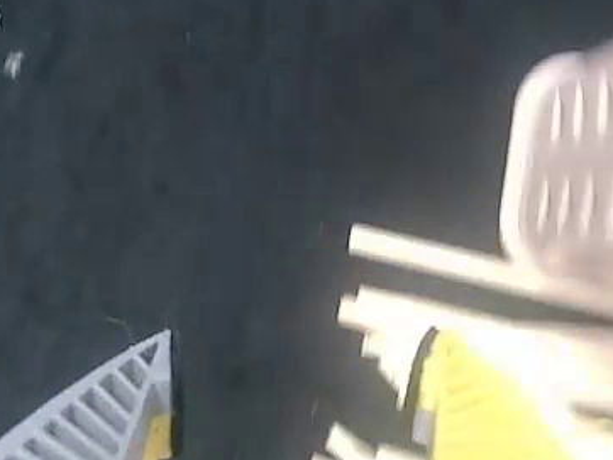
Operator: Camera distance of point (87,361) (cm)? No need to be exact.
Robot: Measured from the camera, point (87,361) is 26 cm away.
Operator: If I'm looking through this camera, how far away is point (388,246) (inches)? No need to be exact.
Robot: Seen from the camera, point (388,246) lies at a depth of 10 in.
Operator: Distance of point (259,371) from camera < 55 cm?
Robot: yep
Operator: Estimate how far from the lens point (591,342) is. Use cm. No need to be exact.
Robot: Point (591,342) sits 26 cm from the camera.
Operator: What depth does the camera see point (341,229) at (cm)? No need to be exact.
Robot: Relative to the camera, point (341,229) sits at a depth of 26 cm.
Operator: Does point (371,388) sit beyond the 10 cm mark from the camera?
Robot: yep
